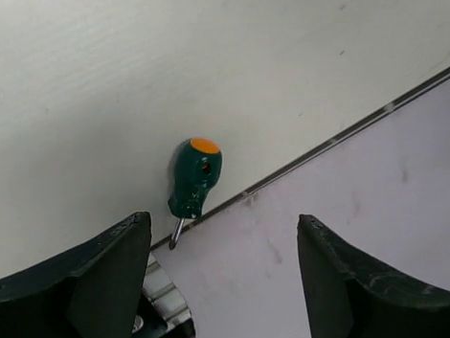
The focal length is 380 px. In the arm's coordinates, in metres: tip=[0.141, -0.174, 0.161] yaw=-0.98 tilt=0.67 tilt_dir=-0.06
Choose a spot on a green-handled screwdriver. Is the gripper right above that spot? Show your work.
Green-handled screwdriver: at (197, 166)
Where the gripper would land: (144, 138)
Gap right in the image ≈ 0.029 m
Gap up in the image ≈ -0.017 m
Image right, in the arm's axes = (cos(yaw), sin(yaw)) = (cos(-0.98), sin(-0.98)) = (0.557, -0.830)
Image up, in the arm's axes = (-sin(yaw), cos(yaw)) = (0.830, 0.557)
Move = gap right × image right + gap up × image up = 0.029 × (0.557, -0.830) + (-0.017) × (0.830, 0.557) = (0.002, -0.034) m
New position = tip + move = (0.141, -0.174) + (0.002, -0.034) = (0.143, -0.208) m
Length of the move = √(0.002² + (-0.034)²) = 0.034 m
Lined up (within 0.02 m)? 0.034 ≥ 0.02, so no
